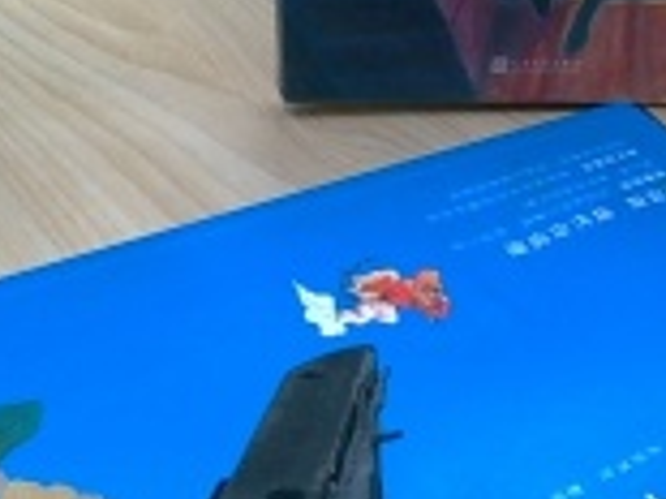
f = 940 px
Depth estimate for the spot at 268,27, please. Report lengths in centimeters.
It's roughly 37.7 cm from the lens.
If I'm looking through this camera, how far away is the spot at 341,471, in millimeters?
Its depth is about 80 mm.
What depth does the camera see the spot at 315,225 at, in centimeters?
The depth is 23.3 cm.
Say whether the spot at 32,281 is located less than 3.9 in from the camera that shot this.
no
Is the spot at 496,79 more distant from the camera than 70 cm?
no
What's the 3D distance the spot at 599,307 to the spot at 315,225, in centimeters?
It comes to 7.2 cm.
